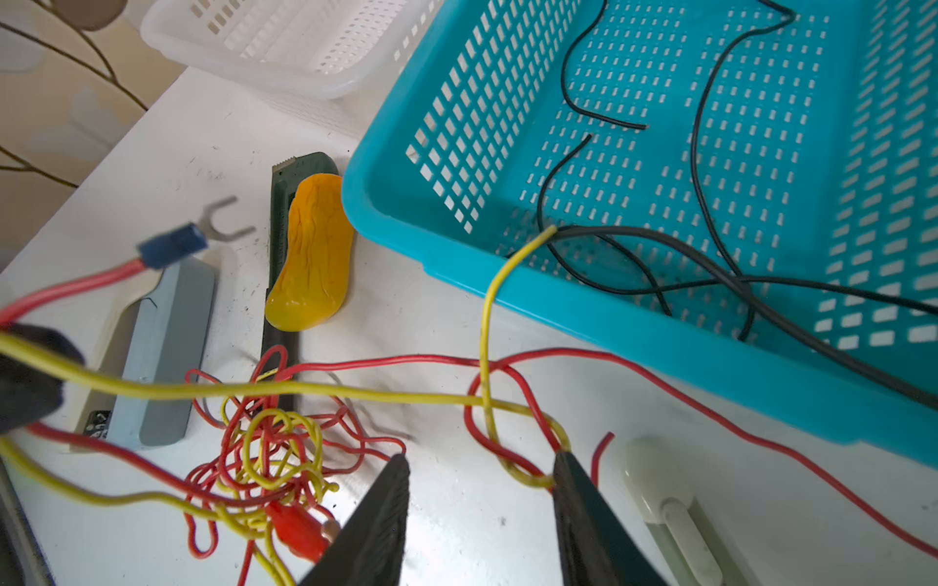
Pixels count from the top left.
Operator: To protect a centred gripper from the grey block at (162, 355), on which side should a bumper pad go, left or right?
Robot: left
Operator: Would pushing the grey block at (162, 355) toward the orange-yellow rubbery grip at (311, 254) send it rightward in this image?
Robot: yes
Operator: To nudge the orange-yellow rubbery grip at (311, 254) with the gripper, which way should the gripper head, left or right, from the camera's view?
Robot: left
